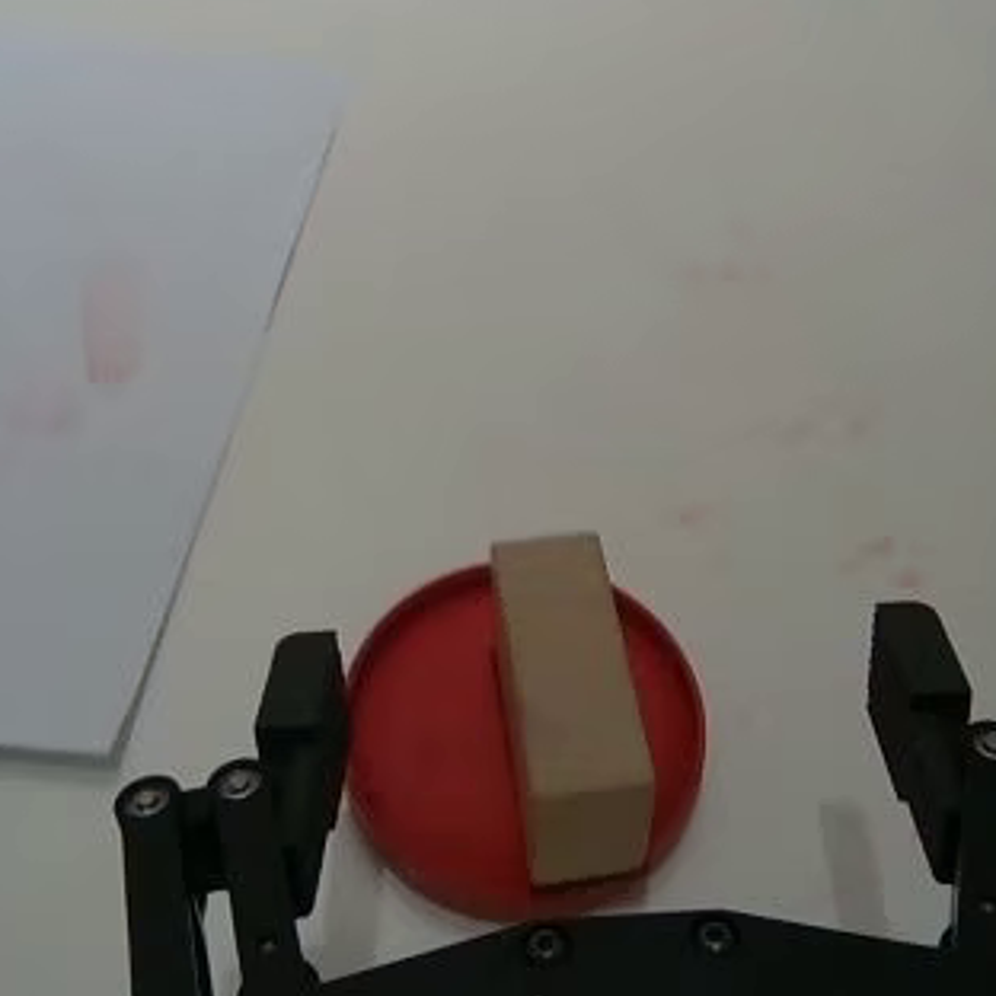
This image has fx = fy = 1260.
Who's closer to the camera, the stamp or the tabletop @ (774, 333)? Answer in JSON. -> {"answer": "stamp"}
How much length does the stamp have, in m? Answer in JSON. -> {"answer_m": 0.058}
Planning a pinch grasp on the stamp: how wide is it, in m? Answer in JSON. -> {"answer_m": 0.021}
